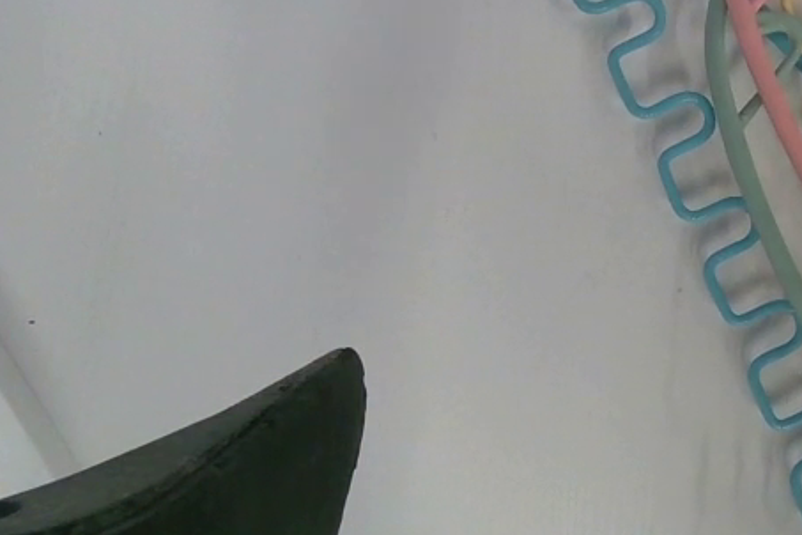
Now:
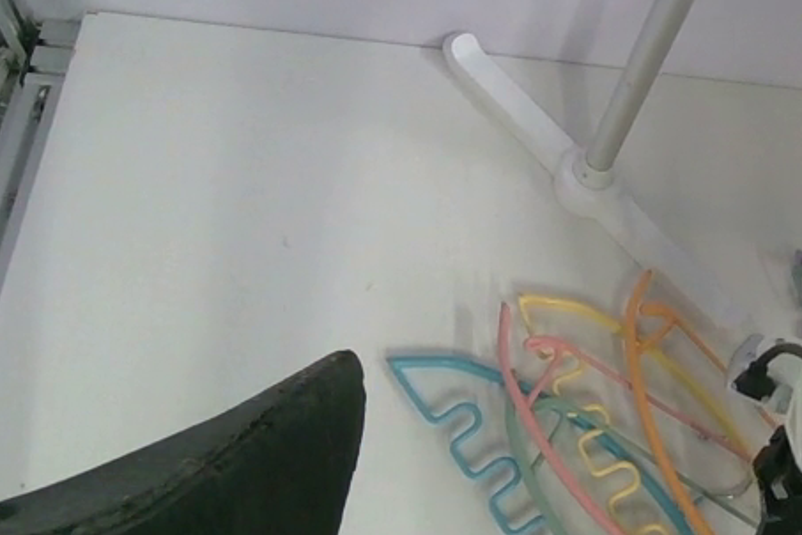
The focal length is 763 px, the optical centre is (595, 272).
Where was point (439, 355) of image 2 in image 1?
out of view
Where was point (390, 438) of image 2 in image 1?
[513, 29]
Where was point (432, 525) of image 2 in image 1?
[566, 176]
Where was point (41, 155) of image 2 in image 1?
out of view
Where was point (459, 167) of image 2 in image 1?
out of view
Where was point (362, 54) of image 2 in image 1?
out of view
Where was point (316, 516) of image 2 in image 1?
on the gripper
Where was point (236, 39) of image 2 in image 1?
out of view
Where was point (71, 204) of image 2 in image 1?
out of view
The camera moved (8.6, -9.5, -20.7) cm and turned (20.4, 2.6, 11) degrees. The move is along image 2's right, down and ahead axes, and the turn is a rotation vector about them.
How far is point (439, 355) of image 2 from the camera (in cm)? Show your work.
In image 1: out of view, so can't triangulate
Depth ~ 56.7 cm
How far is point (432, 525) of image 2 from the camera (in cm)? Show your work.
In image 1: (566, 176)
Lens distortion: small
Without the rotation = (566, 176) rotated by (-20.4, -2.6, -11) degrees = (539, 461)
Shift in x = 539 - 432 = 107 px
Pixels from centre = 539 - 595 = -56 px
Depth = (focal length * move right - pixels from centre * move ahead) / shift = (763 * 8.6 - (-56) * (-20.7)) / 107 = (6561.8 - 1159.2) / 107 = 5402.6 / 107 = 50.5 cm
